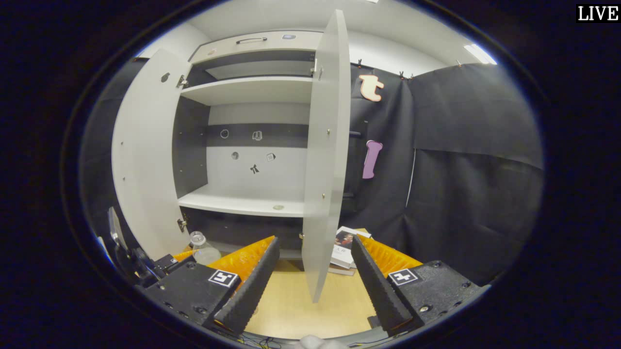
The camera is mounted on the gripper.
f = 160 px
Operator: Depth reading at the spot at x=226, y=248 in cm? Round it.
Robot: 50
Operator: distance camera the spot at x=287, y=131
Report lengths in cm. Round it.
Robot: 62
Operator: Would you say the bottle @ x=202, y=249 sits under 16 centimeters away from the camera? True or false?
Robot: False
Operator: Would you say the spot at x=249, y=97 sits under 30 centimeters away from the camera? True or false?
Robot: False
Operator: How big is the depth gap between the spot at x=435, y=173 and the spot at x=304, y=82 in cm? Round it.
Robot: 41
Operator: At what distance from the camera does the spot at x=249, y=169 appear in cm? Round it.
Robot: 64
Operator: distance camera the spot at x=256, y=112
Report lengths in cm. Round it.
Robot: 58
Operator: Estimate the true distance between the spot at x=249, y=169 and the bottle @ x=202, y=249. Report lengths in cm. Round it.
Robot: 43
